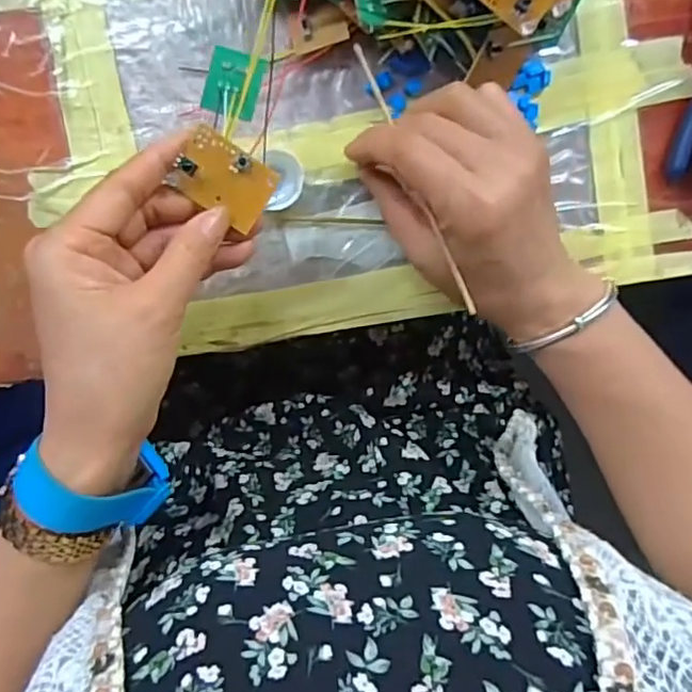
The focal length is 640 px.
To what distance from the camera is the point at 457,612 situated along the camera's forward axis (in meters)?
0.226

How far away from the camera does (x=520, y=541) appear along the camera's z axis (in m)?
0.261

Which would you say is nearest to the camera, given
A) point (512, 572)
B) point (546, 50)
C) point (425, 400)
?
point (512, 572)

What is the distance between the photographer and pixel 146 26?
31.7 cm

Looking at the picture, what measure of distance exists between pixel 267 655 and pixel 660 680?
0.123m

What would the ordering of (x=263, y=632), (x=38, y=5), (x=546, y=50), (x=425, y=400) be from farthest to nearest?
(x=425, y=400) → (x=546, y=50) → (x=38, y=5) → (x=263, y=632)

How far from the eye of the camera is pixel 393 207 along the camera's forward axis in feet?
1.061

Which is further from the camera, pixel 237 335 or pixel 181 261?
pixel 237 335

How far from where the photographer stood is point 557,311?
1.039ft

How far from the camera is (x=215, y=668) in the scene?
0.671ft

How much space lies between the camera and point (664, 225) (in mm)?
381

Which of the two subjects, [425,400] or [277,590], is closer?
[277,590]

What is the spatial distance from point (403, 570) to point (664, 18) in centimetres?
33.6

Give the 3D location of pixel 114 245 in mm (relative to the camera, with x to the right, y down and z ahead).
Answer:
(-98, -42, 256)

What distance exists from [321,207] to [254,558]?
18.5cm

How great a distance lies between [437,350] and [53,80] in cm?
28.0

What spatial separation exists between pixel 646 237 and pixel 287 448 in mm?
244

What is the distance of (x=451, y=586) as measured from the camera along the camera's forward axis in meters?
0.234

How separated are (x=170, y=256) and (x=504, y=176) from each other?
14.6cm

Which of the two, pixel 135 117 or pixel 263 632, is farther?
pixel 135 117

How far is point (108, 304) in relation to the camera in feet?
0.770

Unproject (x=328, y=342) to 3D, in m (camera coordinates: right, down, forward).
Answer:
(-0.014, -0.003, 0.429)

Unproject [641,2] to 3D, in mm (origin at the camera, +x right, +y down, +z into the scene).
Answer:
(162, -192, 366)
